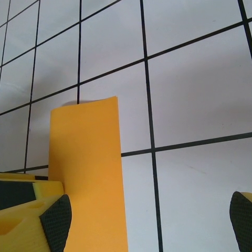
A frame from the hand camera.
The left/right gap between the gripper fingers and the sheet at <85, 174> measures 2.7 inches to the left.
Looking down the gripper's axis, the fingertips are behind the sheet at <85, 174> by 4.6 inches.
